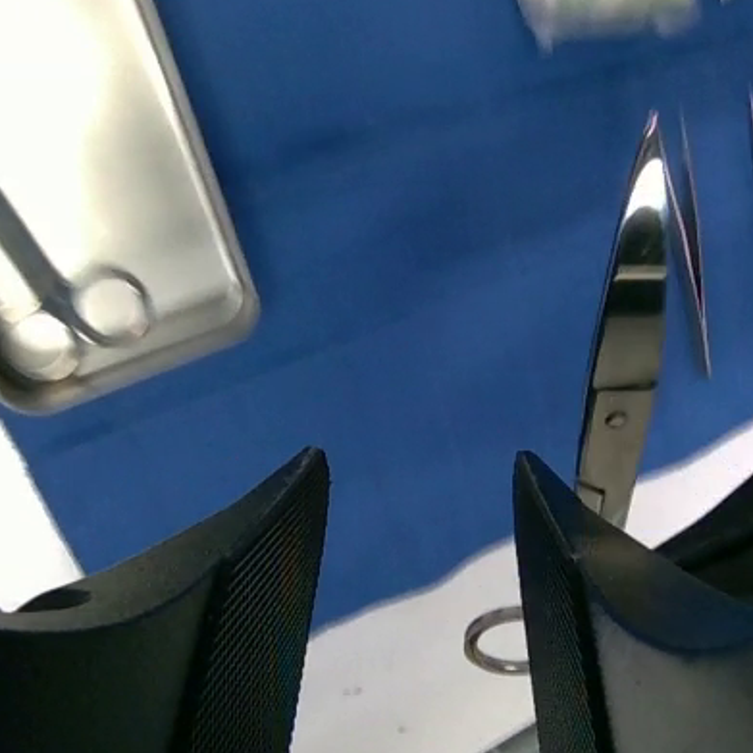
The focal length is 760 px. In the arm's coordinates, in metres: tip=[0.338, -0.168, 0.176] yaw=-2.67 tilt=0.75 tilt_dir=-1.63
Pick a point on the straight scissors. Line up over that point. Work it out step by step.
Straight scissors: pixel (628, 343)
Going straight down, the gripper lands at: (259, 327)
Offset right in the image ~ 0.023 m
Offset up in the image ~ 0.030 m (measured parallel to the ground, though from here the point appears below the landing spot)
Image right, in the arm's axes = (cos(yaw), sin(yaw)) = (cos(-2.67), sin(-2.67)) = (-0.891, -0.454)
Image up, in the arm's axes = (-sin(yaw), cos(yaw)) = (0.454, -0.891)
Move = offset right * image right + offset up * image up = 0.023 * (-0.891, -0.454) + 0.030 * (0.454, -0.891) = (-0.007, -0.037) m
New position = tip + move = (0.338, -0.168) + (-0.007, -0.037) = (0.331, -0.205) m
Distance to move = sqrt((-0.007)**2 + (-0.037)**2) = 0.038 m
Lined up before the move (within 0.02 m)? 0.038 >= 0.02, so no
